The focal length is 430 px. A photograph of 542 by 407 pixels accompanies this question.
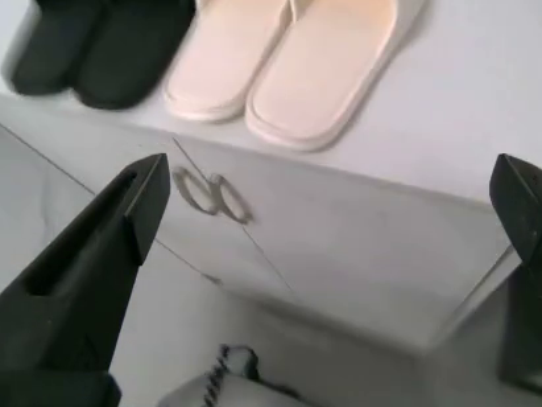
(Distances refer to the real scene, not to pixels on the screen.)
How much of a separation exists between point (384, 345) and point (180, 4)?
712 mm

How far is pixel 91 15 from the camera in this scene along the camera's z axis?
0.44 m

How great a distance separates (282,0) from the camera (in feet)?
1.29

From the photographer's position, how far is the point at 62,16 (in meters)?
0.45

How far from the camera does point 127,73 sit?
1.335ft

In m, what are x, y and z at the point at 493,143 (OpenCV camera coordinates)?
(0.160, -0.043, 0.296)

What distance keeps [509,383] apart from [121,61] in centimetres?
83.7

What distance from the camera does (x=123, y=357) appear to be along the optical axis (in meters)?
1.01

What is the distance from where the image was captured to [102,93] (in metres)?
0.41

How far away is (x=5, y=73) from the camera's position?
45.7 centimetres

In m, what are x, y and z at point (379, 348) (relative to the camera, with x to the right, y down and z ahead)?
(0.219, 0.292, 0.864)

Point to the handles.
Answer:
(209, 196)

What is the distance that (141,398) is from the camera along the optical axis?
96.8cm
